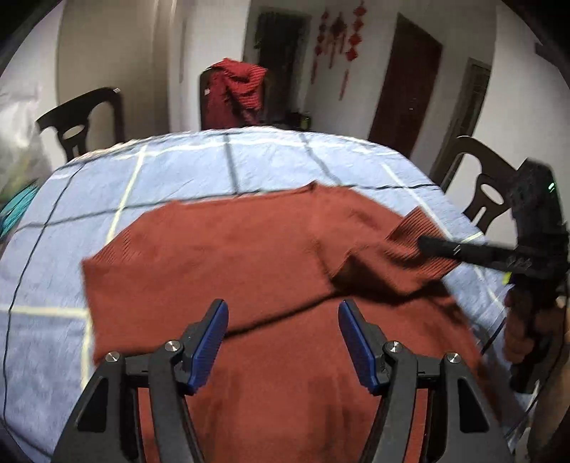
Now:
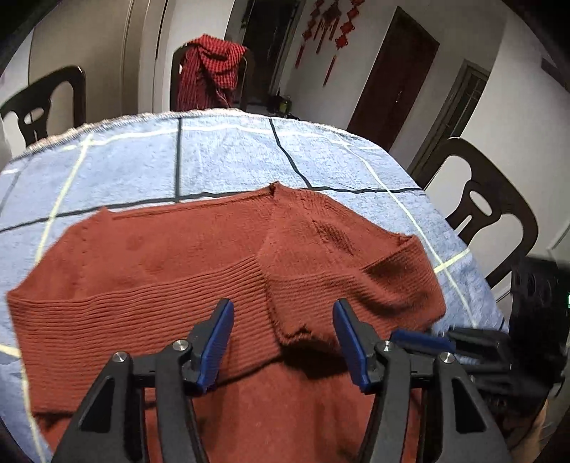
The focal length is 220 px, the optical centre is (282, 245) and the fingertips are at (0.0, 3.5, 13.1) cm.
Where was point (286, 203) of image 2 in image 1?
[324, 195]
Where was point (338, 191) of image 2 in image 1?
[363, 187]
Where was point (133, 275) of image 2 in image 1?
[208, 246]
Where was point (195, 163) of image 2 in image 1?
[246, 168]
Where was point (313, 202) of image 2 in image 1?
[344, 195]
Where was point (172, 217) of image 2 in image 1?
[236, 206]
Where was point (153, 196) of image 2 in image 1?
[216, 192]
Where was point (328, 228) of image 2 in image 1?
[358, 213]
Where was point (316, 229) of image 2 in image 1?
[349, 213]
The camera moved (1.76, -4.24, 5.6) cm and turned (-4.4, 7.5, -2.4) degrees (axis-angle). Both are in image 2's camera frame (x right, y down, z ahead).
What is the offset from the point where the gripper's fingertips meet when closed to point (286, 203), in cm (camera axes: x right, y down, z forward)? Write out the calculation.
In image 1: (324, 195)
Lens distortion: small
Corrected for the turn = (324, 195) rotated by (4.4, -7.5, 2.4) degrees = (298, 179)
Disparity in y = 179 − 203 = -24 px
Pixels from centre = 179 − 245 = -66 px
Depth = (focal length × move down − pixels from centre × move ahead) ÷ disparity = (220 × (-4.24) − (-66) × 5.6) ÷ (-24) = (-932.8 − (-369.6)) ÷ (-24) = -563.2 ÷ (-24) = 23.5 cm
Right of the camera = (x − centre x) × depth ÷ focal length = (286 − 282) × 23.5 ÷ 220 = 0.4 cm
Down from the camera = (y − centre y) × depth ÷ focal length = (203 − 245) × 23.5 ÷ 220 = -4.5 cm
Offset = (right, down, depth) − fingertips = (0.4, -4.5, 23.5) − (0.0, 3.5, 13.1) = (0.4, -8.0, 10.4) cm
Between the fingers? no
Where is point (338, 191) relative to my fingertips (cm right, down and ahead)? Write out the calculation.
In image 1: (363, 187)
Lens distortion: too large to triangulate
Estimated depth ≈ 29.4 cm
Right of the camera ≈ 7.9 cm
Down from the camera ≈ -7.6 cm
Offset = (right, down, depth) − fingertips = (7.9, -7.6, 29.4) − (0.0, 3.5, 13.1) = (7.9, -11.1, 16.3) cm
Between the fingers? no
